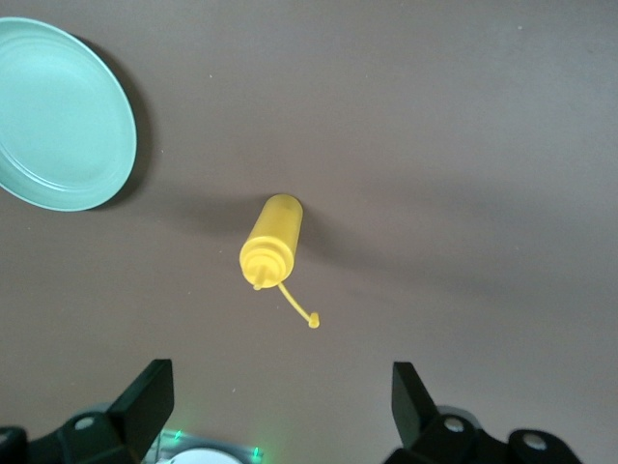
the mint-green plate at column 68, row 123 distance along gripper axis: 0.275 metres
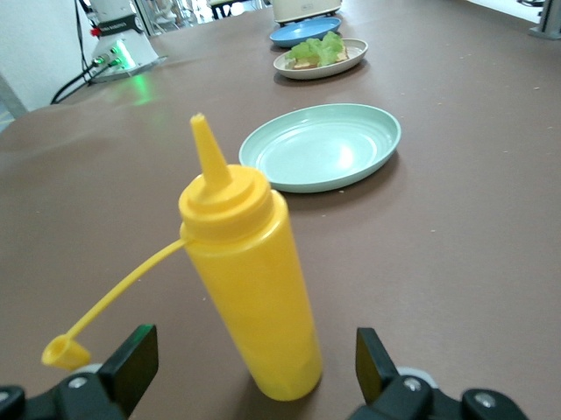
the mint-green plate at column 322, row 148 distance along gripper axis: 0.289 metres
